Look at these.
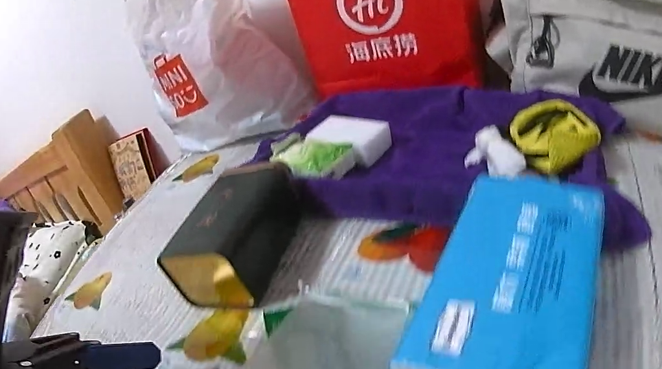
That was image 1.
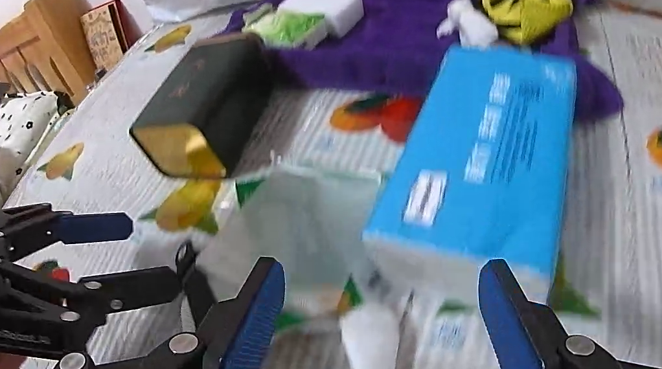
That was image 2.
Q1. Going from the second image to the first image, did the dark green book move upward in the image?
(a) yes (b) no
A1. b

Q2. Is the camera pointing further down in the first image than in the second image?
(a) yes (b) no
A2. b

